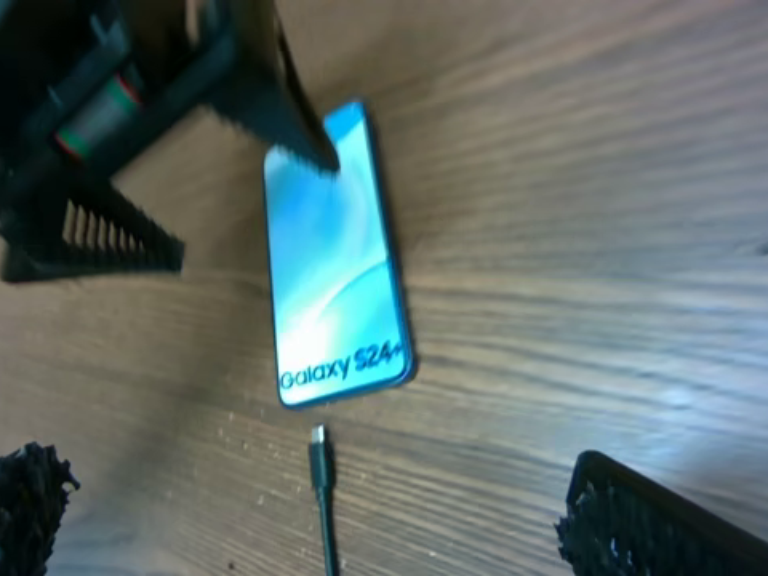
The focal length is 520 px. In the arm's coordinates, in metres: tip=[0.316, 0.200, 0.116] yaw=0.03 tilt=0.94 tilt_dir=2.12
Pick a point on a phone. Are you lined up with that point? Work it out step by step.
Phone: at (344, 354)
Where the gripper would land if it went straight down: (513, 473)
Gap right in the image ≈ -0.070 m
Gap up in the image ≈ 0.053 m
Image right, in the arm's axes = (cos(yaw), sin(yaw)) = (cos(0.03), sin(0.03)) = (1.000, 0.030)
Image up, in the arm's axes = (-sin(yaw), cos(yaw)) = (-0.030, 1.000)
Move = gap right × image right + gap up × image up = -0.070 × (1.000, 0.030) + 0.053 × (-0.030, 1.000) = (-0.072, 0.051) m
Target = tip + move = (0.316, 0.200) + (-0.072, 0.051) = (0.244, 0.251) m
Distance to move = √((-0.072)² + 0.051²) = 0.088 m
Lined up (within 0.02 m)? 0.088 ≥ 0.02, so no
